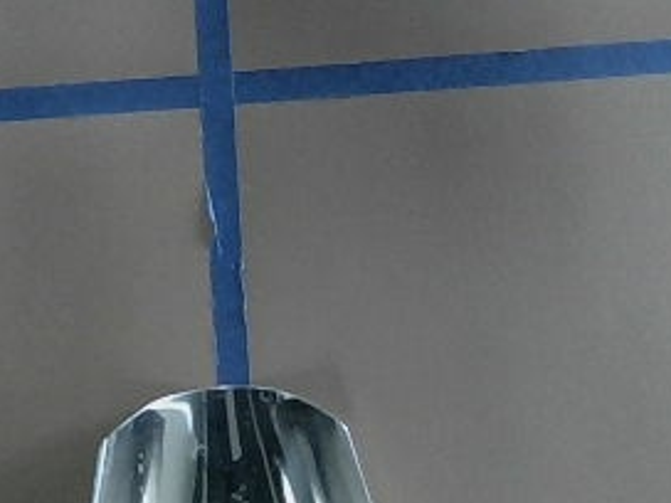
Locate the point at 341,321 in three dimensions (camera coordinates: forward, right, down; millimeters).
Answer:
(342, 2, 21)

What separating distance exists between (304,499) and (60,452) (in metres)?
0.075

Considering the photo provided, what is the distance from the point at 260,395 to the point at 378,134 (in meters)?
0.086

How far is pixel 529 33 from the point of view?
352 millimetres

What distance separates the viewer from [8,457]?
333 millimetres

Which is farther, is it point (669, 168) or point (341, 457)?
point (669, 168)

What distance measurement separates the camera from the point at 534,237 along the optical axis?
347 millimetres

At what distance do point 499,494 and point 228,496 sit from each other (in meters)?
0.082

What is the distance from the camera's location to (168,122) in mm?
345

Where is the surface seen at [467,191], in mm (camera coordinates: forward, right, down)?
(347, 39, -18)

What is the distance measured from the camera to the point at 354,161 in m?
0.346

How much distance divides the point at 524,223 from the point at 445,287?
0.030m

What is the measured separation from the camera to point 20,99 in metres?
0.343

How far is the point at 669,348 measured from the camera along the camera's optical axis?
0.346 m

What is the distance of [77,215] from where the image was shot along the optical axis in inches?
13.41

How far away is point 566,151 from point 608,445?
0.088 metres

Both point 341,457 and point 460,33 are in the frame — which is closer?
point 341,457

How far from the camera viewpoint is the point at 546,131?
0.350m

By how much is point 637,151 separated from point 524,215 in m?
0.038

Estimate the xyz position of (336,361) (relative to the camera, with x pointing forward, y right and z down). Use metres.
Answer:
(0.341, 0.000, 0.033)
